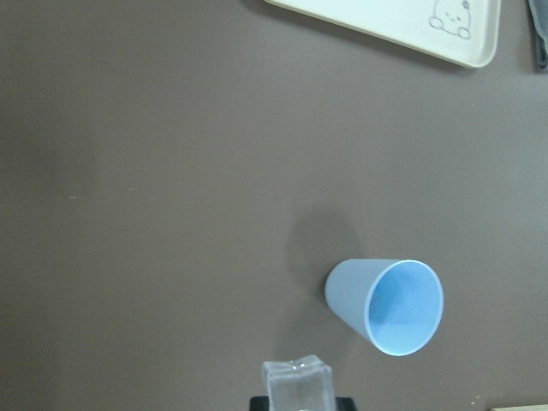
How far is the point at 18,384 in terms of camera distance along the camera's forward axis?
28.8 cm

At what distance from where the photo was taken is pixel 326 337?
386 millimetres

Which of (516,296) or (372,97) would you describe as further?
(516,296)

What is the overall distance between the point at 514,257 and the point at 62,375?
0.492 meters

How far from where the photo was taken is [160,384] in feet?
1.071

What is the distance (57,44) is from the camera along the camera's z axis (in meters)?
0.296

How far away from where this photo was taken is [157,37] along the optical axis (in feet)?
1.060

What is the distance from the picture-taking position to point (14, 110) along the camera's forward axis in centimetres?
28.6

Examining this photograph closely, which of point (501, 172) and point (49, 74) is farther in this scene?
point (501, 172)

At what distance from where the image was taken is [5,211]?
284mm

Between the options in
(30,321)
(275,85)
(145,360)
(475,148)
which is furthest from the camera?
(475,148)

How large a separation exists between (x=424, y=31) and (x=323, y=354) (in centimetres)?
35.1

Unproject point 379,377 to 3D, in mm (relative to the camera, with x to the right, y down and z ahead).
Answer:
(108, 174, 410)

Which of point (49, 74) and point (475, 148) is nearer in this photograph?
point (49, 74)

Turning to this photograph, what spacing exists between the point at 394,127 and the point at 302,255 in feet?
0.545

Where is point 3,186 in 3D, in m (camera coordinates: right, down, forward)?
(-0.193, -0.015, 0.284)

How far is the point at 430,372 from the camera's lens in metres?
0.435

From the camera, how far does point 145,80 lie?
320 millimetres

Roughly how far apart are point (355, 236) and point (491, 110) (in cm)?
23.6

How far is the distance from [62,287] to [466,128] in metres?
0.433

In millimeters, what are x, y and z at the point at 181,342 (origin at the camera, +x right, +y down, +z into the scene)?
(-78, 113, 332)

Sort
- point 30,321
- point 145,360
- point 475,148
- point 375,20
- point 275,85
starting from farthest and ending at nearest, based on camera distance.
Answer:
point 475,148 > point 375,20 > point 275,85 > point 145,360 > point 30,321

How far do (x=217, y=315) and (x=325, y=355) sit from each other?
0.118 metres
